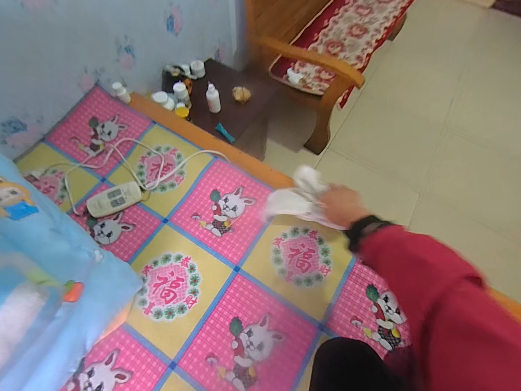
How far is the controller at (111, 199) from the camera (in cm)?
59.7
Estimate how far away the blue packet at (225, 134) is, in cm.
85.8
